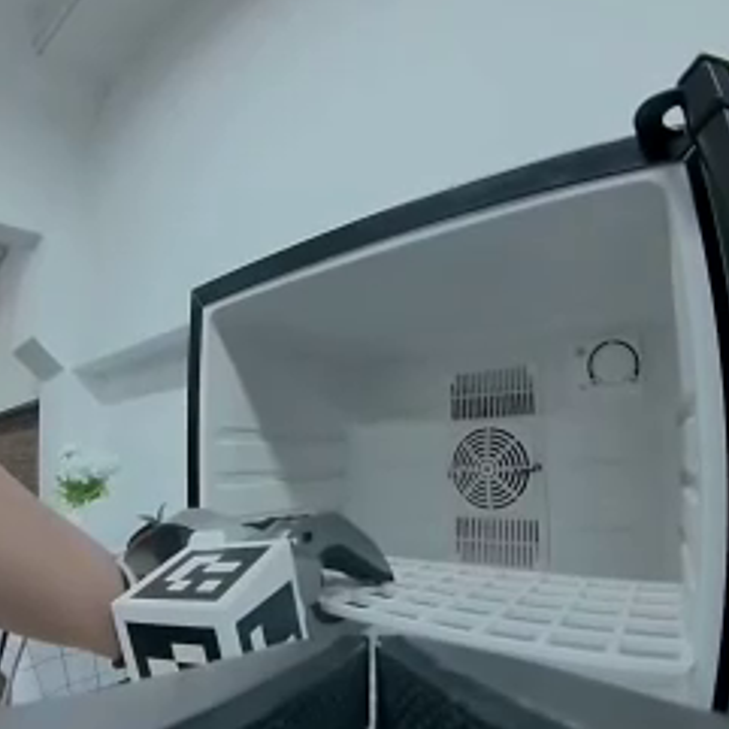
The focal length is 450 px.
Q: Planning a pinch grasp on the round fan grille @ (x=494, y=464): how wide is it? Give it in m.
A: 0.084 metres
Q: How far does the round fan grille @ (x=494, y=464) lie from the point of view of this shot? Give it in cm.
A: Close to 45.4 centimetres.
